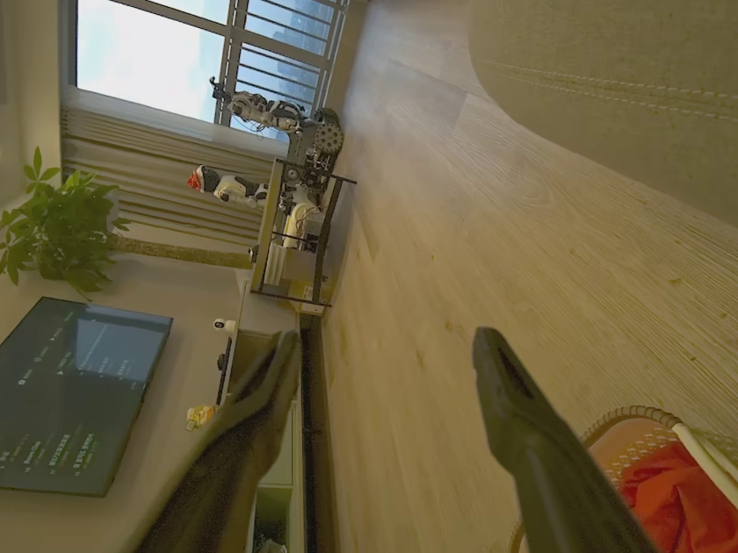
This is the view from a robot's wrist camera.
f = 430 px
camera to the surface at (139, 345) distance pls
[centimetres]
256.4 centimetres

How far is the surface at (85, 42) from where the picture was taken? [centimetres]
343.9 centimetres

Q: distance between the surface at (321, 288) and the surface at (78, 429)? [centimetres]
138.6 centimetres

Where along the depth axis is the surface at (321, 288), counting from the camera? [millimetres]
2689 millimetres

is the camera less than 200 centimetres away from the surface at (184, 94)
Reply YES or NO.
NO

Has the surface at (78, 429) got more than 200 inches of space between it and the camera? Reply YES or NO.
NO

